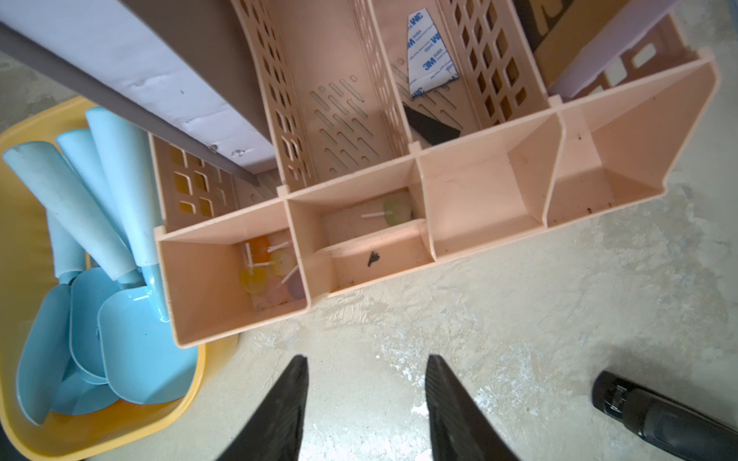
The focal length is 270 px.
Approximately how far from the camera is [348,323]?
241 millimetres

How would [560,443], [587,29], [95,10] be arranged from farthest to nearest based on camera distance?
[560,443], [587,29], [95,10]

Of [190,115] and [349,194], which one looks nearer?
[190,115]

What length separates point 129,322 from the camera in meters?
0.204

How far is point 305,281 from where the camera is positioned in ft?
0.505

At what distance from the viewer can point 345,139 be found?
254 mm

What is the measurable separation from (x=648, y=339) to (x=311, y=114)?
1.126 ft

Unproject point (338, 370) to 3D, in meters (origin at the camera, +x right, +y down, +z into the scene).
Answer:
(-0.027, 0.116, 0.238)

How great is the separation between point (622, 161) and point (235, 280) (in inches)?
12.77

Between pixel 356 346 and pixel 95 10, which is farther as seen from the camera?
pixel 356 346

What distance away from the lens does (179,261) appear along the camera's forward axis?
0.173m

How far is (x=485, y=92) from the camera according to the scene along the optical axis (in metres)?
0.221

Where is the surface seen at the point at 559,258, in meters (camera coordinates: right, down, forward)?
(0.164, 0.022, 0.232)

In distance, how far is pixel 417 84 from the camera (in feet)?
0.820

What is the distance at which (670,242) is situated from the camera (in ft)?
0.741

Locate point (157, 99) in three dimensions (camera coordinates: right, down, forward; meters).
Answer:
(-0.107, -0.062, 0.132)

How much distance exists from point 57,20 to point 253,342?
0.228 m

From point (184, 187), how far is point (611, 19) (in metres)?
0.257

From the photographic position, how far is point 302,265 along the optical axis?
155 mm

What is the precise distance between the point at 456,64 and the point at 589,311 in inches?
9.21

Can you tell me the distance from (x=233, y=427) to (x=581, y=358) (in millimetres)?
305

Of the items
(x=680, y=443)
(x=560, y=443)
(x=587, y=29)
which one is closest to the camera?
(x=587, y=29)

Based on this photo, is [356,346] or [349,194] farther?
[356,346]
